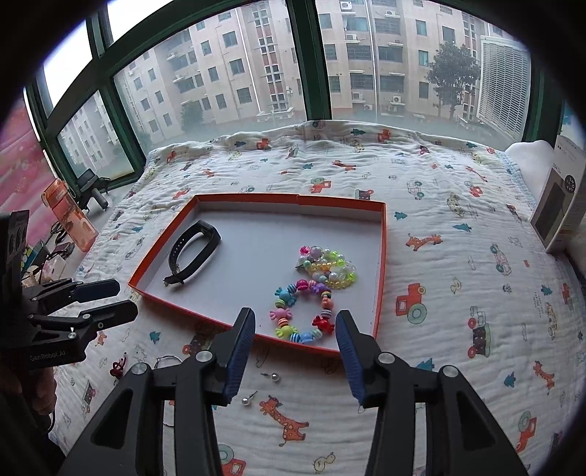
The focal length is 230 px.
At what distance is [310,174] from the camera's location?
0.38 meters

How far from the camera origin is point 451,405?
0.152ft

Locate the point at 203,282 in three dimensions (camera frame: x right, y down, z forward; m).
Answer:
(-0.112, 0.036, 0.260)

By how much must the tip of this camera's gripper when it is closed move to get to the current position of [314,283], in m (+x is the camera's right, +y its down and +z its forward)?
(0.019, -0.006, 0.094)

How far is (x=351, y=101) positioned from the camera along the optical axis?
0.41 meters

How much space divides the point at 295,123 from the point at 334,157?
0.557ft

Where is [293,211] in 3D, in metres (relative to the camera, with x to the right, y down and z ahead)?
(-0.001, -0.060, 0.315)

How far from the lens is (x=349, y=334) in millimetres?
95

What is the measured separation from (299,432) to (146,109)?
0.81 metres

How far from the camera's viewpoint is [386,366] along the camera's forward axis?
71 millimetres

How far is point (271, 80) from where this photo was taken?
0.40 m

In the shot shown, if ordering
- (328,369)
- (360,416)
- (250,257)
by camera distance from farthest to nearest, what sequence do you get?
(250,257) > (328,369) > (360,416)

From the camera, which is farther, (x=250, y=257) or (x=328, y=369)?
(x=250, y=257)

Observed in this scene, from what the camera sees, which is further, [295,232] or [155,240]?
[155,240]

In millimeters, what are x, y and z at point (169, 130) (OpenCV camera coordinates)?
(-377, -371, 526)

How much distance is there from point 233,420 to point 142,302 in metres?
0.20

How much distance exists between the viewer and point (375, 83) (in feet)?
1.20

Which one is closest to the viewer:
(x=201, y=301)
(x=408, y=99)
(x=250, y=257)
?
(x=201, y=301)

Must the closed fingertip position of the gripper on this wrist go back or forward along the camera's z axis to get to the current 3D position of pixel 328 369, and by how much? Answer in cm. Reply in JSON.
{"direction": "forward", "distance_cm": 4.7}

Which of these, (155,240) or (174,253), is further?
(155,240)

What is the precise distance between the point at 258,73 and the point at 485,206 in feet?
1.77

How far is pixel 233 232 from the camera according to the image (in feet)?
1.02

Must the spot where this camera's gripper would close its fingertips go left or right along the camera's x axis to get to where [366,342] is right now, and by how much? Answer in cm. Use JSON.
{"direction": "right", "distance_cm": 3.0}

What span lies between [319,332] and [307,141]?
1.333 ft

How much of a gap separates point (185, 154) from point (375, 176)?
48.6cm

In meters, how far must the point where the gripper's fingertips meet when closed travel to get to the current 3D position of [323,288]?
0.09

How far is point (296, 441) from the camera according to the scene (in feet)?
0.44
